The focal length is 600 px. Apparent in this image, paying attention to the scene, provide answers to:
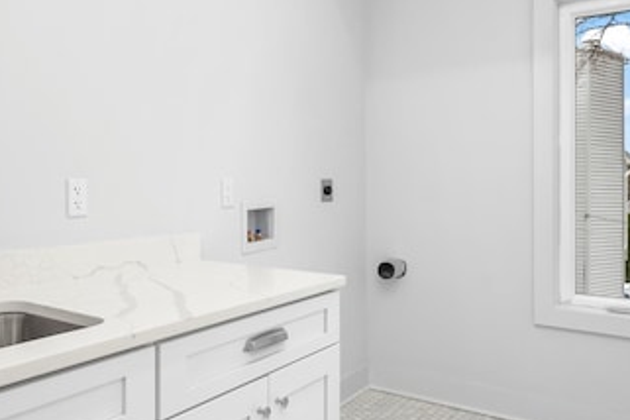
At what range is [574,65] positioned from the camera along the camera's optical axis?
2.89 meters

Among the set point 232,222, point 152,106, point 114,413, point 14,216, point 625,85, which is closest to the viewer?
point 114,413

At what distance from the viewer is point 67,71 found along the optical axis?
1734 millimetres

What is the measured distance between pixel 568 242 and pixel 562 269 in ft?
0.44

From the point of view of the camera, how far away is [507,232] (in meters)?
2.97

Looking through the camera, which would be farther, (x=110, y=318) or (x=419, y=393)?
(x=419, y=393)

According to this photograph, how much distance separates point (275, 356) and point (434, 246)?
1764mm

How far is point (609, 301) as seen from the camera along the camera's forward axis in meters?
2.87

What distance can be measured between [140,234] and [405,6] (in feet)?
6.49

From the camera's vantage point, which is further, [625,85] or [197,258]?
[625,85]

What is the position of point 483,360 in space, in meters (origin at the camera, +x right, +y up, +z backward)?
(0.81, -0.74, -3.06)

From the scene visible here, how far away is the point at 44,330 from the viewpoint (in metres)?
1.38

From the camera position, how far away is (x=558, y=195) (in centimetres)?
287

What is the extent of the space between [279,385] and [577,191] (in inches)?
77.7

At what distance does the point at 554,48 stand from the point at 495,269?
1.07m

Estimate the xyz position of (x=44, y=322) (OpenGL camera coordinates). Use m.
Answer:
(-0.64, -0.27, -1.37)

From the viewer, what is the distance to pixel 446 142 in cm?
310

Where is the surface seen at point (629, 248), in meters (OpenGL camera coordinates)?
(1.41, -0.17, -2.87)

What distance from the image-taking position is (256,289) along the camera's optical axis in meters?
1.60

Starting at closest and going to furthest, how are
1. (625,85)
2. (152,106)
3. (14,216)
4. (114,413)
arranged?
(114,413)
(14,216)
(152,106)
(625,85)

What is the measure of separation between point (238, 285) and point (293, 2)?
1.59 metres

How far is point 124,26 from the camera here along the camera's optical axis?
1.91m

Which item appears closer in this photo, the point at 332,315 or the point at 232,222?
the point at 332,315
